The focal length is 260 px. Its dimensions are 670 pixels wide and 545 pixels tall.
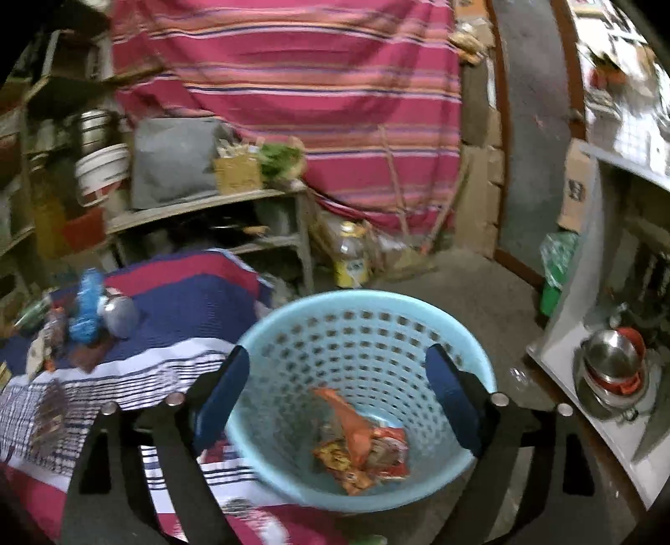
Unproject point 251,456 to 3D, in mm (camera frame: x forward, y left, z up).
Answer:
(142, 59, -127)

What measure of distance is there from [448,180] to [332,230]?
30.99 inches

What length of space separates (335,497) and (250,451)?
68 millimetres

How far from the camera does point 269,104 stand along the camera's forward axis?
95.7 centimetres

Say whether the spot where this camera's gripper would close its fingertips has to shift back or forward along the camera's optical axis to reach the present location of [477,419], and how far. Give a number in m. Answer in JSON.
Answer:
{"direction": "back", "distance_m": 0.065}

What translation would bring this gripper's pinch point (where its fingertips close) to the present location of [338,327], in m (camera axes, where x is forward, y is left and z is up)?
(0.204, -0.001, -0.031)

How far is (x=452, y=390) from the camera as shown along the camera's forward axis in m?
0.084

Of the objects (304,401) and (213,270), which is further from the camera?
(213,270)

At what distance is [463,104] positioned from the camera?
118.2 centimetres

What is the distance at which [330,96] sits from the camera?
1020mm

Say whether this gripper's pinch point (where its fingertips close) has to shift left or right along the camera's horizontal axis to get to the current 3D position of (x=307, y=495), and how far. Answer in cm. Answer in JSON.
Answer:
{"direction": "left", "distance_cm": 2.0}

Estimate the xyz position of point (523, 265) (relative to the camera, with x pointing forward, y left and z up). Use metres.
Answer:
(1.212, -1.087, 0.058)

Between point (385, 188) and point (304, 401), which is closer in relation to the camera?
point (304, 401)

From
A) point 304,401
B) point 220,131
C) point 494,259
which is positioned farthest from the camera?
point 494,259

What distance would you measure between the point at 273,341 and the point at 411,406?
0.226m

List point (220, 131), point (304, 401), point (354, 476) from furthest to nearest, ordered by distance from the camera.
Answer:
point (220, 131) → point (304, 401) → point (354, 476)

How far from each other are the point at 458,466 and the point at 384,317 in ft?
0.702

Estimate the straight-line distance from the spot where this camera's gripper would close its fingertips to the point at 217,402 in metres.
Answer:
0.069

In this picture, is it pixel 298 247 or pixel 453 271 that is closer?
pixel 298 247

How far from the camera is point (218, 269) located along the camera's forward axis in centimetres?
43.6

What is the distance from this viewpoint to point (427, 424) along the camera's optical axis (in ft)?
0.963

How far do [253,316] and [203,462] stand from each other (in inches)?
10.01

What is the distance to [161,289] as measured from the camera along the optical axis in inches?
14.46

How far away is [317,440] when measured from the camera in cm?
34.6

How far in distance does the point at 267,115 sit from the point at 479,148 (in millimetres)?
1225

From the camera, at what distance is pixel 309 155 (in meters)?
1.154

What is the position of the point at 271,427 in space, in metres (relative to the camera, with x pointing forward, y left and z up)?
(0.261, 0.076, -0.179)
